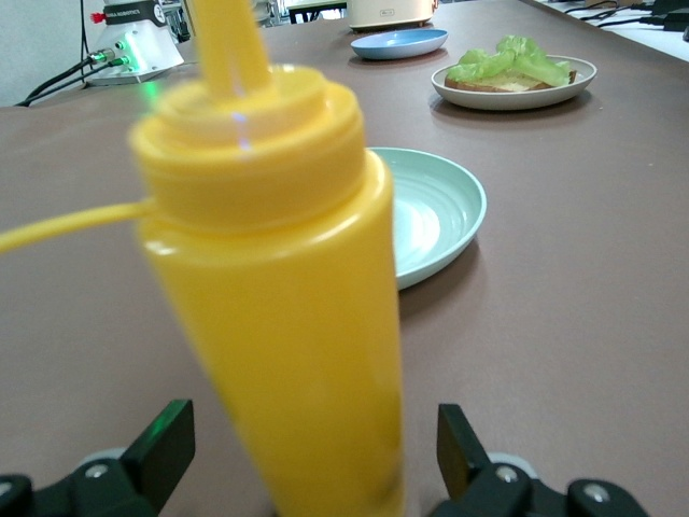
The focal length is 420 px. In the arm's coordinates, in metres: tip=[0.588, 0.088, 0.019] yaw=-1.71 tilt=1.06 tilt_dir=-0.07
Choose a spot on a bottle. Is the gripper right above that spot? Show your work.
Bottle: at (280, 291)
Going straight down, the gripper lands at: (329, 445)
Gap right in the image ≈ 0.014 m, after correcting for the viewing angle (in raw pixels, the point is left of the landing spot)
Gap up in the image ≈ -0.050 m, after correcting for the viewing angle (in raw pixels, the point is above the landing spot)
Image right, in the arm's axes = (cos(yaw), sin(yaw)) = (cos(-1.71), sin(-1.71)) = (-0.139, -0.990)
Image up, in the arm's axes = (-sin(yaw), cos(yaw)) = (0.990, -0.139)
Move = gap right · image right + gap up · image up = 0.014 · (-0.139, -0.990) + (-0.050) · (0.990, -0.139) = (-0.051, -0.007) m
Target = tip + move = (0.588, 0.088) + (-0.051, -0.007) = (0.537, 0.081) m
Length of the move = √((-0.051)² + (-0.007)²) = 0.051 m
Lined up (within 0.02 m)? 0.051 ≥ 0.02, so no
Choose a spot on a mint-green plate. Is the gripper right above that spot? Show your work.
Mint-green plate: at (436, 215)
Going straight down, the gripper lands at: (329, 445)
Gap right in the image ≈ 0.077 m
Gap up in the image ≈ 0.166 m
Image right, in the arm's axes = (cos(yaw), sin(yaw)) = (cos(-1.71), sin(-1.71)) = (-0.139, -0.990)
Image up, in the arm's axes = (-sin(yaw), cos(yaw)) = (0.990, -0.139)
Move = gap right · image right + gap up · image up = 0.077 · (-0.139, -0.990) + 0.166 · (0.990, -0.139) = (0.154, -0.099) m
Target = tip + move = (0.588, 0.088) + (0.154, -0.099) = (0.742, -0.011) m
Length of the move = √(0.154² + (-0.099)²) = 0.183 m
Lined up (within 0.02 m)? 0.183 ≥ 0.02, so no
